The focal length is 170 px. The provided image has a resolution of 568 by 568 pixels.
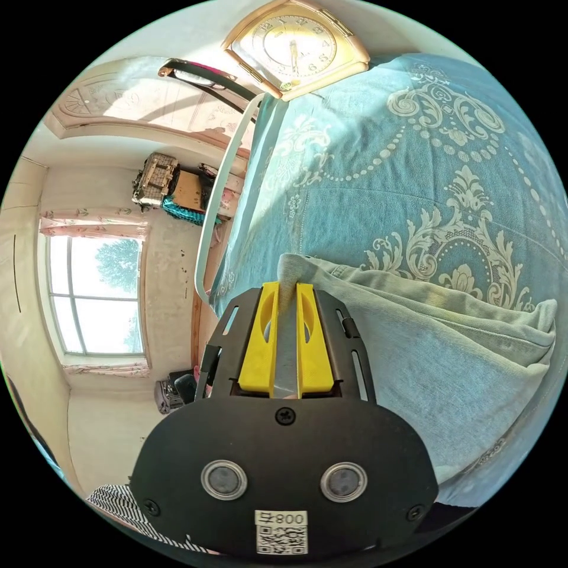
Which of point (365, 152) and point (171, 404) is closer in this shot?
point (365, 152)

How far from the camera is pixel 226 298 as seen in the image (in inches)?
31.05

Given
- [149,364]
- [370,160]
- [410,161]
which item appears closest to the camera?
[410,161]

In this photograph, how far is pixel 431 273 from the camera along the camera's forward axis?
236 mm

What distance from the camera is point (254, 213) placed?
0.671 m

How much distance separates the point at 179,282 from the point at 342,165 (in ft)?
13.528

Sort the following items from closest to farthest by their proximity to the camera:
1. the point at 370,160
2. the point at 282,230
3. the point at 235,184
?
the point at 370,160, the point at 282,230, the point at 235,184

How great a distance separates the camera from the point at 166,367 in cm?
368.0

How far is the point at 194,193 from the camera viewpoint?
2.236 meters

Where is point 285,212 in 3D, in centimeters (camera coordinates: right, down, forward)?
(-0.3, -25.6, 52.9)

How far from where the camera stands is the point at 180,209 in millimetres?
2284

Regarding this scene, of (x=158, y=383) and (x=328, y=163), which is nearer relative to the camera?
(x=328, y=163)

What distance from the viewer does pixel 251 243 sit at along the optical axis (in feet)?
2.194

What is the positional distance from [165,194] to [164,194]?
0.099 ft

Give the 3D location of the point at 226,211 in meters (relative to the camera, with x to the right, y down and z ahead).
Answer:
(-0.998, -1.276, 2.494)

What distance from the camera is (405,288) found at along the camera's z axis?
0.795 ft

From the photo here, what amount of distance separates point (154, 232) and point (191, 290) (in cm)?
163.0

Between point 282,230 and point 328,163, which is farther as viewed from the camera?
point 282,230

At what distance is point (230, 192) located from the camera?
2385 millimetres

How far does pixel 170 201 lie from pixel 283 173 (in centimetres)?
250.8

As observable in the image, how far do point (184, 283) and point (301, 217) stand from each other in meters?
3.987

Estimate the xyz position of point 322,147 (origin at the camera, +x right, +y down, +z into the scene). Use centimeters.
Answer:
(11.5, -45.1, 41.4)

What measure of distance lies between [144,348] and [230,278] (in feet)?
14.652
